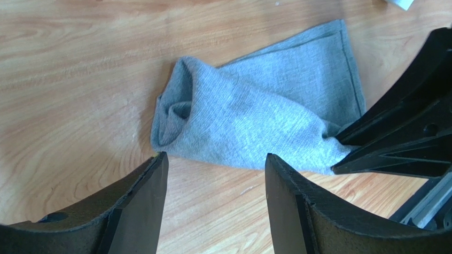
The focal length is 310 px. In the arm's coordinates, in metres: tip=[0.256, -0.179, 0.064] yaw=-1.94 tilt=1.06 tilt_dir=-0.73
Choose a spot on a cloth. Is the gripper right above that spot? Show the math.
Cloth: at (270, 103)
Where the gripper would land: (175, 159)
Error right in the image ≈ 0.062 m
Error up in the image ≈ 0.038 m
Image right, in the arm's axes = (cos(yaw), sin(yaw)) = (cos(-1.94), sin(-1.94)) = (-0.361, -0.933)
Image up, in the arm's axes = (-sin(yaw), cos(yaw)) = (0.933, -0.361)
Move = error right · image right + error up · image up = 0.062 · (-0.361, -0.933) + 0.038 · (0.933, -0.361) = (0.013, -0.072) m
Goal = tip + move = (0.256, -0.179) + (0.013, -0.072) = (0.269, -0.251) m
Distance to move = √(0.013² + (-0.072)²) = 0.073 m
Lined up (within 0.02 m)? 0.073 ≥ 0.02, so no
